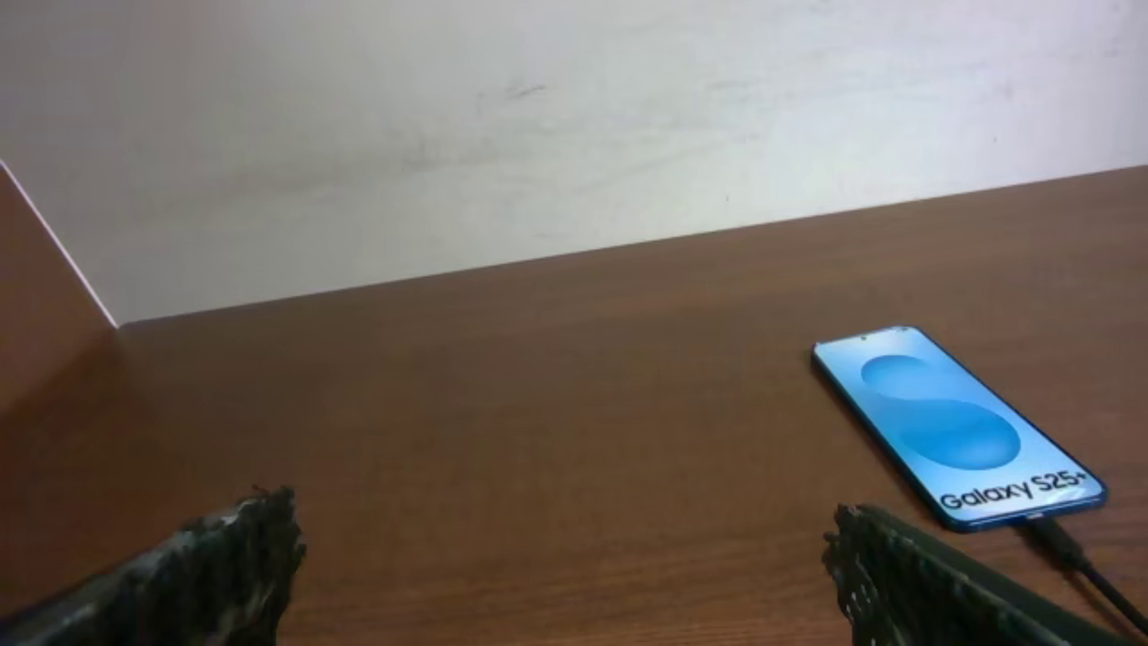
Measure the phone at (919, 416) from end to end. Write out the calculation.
Actual span ≈ 15.7 cm
Edges: (830, 341), (1037, 515)
Span in pixels = √((1037 − 830)² + (515 − 341)²) = 270 px
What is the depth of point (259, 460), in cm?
40.8
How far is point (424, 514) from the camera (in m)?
0.338
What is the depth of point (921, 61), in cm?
53.5
